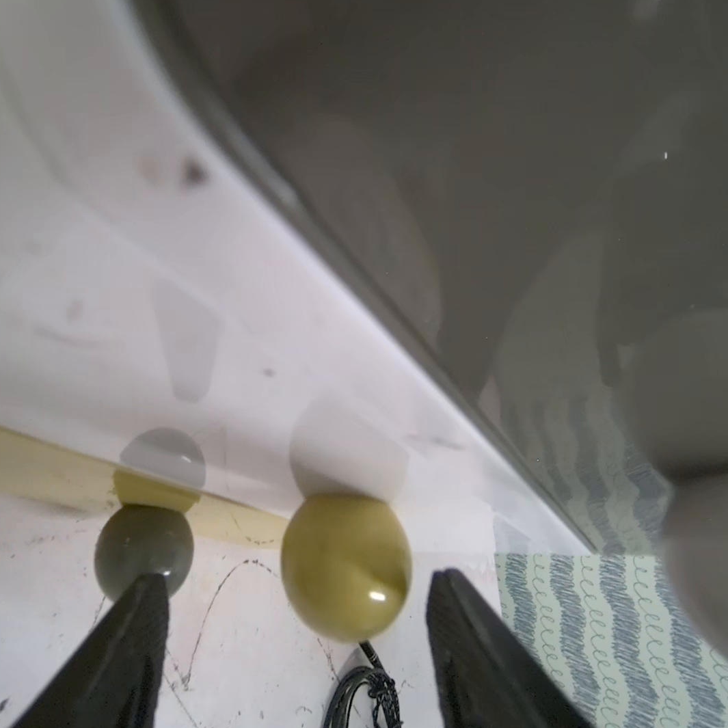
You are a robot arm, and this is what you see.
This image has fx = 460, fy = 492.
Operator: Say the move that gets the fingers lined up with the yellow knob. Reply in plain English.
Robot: Aiming the tool tip at the yellow knob without moving forward requires 1.0 centimetres right and 0.9 centimetres up.
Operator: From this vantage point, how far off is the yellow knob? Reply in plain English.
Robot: The yellow knob is at a depth of 9.4 centimetres.
